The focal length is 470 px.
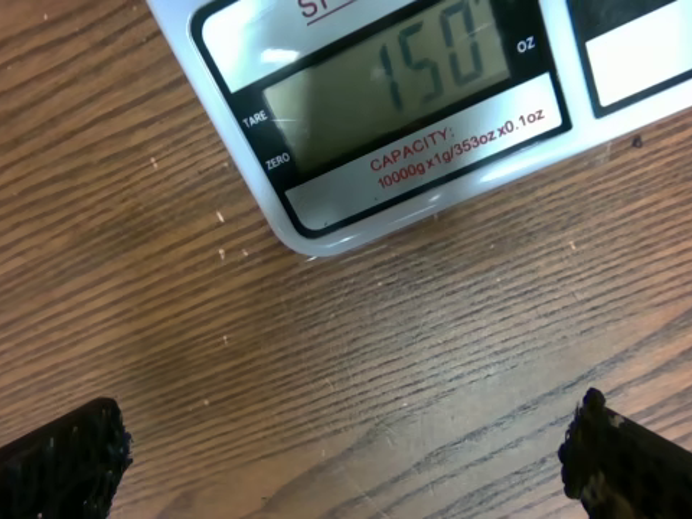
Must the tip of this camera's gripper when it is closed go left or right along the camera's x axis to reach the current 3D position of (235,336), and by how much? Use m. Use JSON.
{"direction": "left", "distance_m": 0.035}

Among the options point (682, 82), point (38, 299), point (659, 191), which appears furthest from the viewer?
point (38, 299)

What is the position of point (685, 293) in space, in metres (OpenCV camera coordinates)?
(0.097, 0.010, 0.131)

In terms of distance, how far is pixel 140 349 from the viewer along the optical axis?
0.486ft

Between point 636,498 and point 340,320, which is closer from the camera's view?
point 636,498

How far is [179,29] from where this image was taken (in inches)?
3.90

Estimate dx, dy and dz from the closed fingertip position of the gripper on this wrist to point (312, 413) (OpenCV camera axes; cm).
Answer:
(-1.2, 1.6, 5.6)

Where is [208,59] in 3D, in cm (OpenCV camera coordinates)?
(-3.0, -4.3, 10.1)

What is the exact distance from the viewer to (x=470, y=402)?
0.146 m

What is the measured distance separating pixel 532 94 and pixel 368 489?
0.133 m

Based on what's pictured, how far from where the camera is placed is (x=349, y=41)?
99 mm

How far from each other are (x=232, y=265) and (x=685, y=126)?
0.417 feet

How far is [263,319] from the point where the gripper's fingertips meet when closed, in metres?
0.056

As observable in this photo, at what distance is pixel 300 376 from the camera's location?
147 millimetres

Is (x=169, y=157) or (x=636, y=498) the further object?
(x=169, y=157)

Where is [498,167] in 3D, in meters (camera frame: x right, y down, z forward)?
(0.036, -0.022, 0.110)

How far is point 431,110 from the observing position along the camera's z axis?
10.5cm

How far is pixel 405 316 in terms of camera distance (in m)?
0.139

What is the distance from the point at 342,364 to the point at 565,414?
0.238ft

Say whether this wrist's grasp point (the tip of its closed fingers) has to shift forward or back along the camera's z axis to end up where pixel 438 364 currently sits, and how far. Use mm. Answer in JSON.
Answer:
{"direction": "forward", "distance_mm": 48}

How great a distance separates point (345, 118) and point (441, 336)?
0.071m

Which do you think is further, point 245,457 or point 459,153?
point 245,457

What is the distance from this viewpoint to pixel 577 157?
12.2 centimetres

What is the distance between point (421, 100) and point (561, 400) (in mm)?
102

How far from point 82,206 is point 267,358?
2.73 inches

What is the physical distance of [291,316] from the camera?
0.141m

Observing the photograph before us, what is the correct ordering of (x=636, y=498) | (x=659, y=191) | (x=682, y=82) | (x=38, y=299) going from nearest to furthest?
(x=636, y=498), (x=682, y=82), (x=659, y=191), (x=38, y=299)
